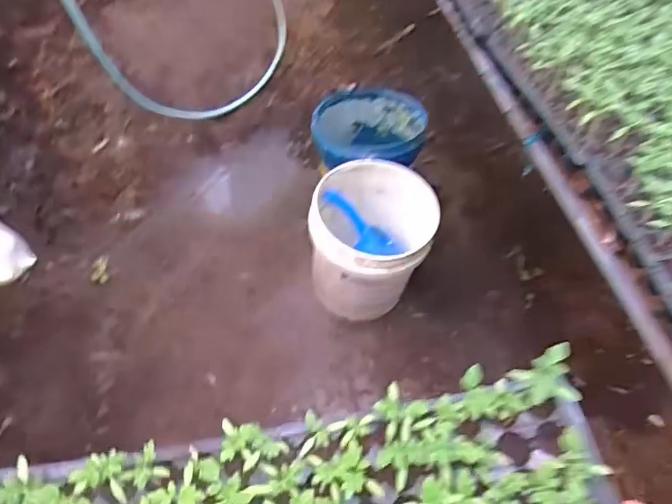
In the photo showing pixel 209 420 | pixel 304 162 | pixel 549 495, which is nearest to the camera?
pixel 549 495

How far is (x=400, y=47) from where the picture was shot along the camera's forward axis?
2123mm

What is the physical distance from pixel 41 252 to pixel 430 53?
1.527 metres

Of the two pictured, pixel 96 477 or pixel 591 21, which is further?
pixel 591 21

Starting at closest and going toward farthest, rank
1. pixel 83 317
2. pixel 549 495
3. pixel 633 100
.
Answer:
pixel 549 495, pixel 633 100, pixel 83 317

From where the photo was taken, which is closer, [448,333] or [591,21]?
[591,21]

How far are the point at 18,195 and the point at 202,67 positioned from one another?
734mm

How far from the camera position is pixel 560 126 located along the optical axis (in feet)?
2.118

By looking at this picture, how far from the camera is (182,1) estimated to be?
2.080 meters

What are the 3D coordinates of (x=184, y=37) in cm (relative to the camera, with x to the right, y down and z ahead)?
(-54.2, -77.1, 193.9)

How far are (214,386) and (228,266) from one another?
325 mm

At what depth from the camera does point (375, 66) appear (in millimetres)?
2059

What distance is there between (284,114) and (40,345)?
108.0 centimetres

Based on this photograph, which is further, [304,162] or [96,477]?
[304,162]

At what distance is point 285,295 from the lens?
1.395m

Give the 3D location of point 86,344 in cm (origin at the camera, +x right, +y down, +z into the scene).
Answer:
(-61.7, 22.9, 134.3)

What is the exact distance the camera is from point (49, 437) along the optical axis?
1.208m

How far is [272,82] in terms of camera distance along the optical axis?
198.6 centimetres

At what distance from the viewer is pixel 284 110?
6.361ft

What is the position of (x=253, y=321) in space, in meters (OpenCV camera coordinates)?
(-0.207, 0.175, 1.363)

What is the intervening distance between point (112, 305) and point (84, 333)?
3.73 inches

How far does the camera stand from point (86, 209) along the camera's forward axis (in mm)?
1585

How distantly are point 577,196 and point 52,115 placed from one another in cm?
169.6
